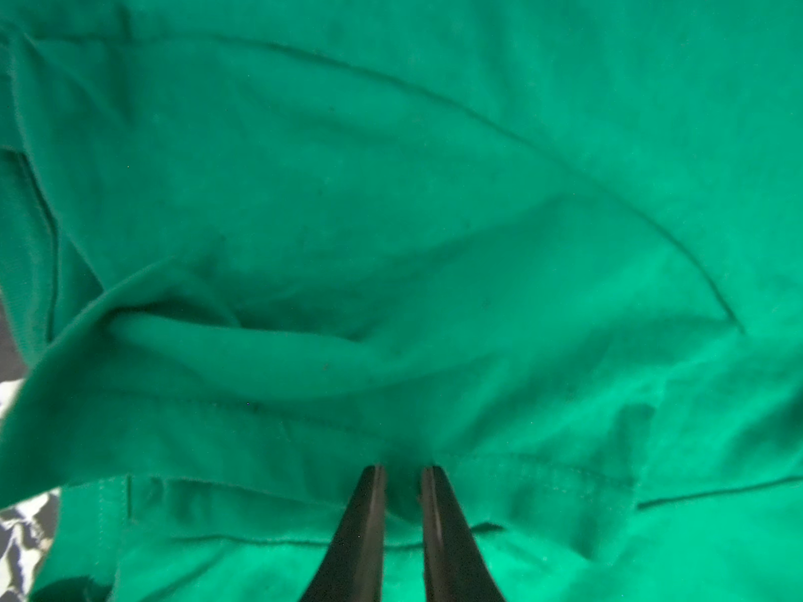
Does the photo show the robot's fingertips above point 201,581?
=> yes
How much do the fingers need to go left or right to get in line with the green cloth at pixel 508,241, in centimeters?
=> right by 2.8 centimeters
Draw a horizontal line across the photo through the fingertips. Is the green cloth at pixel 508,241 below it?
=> no
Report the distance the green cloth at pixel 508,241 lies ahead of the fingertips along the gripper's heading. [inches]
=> 1.1 inches
